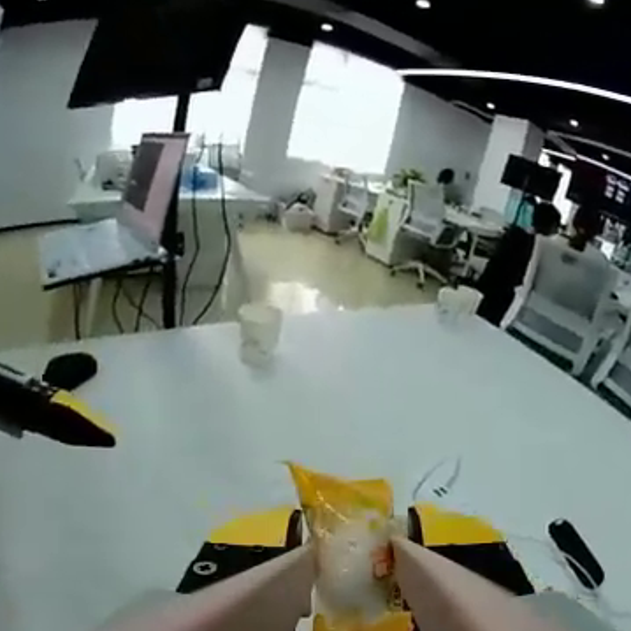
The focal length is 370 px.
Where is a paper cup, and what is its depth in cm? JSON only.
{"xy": [259, 319], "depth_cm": 58.0}
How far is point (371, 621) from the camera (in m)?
0.091
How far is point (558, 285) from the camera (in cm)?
162.7
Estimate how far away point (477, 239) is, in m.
3.722
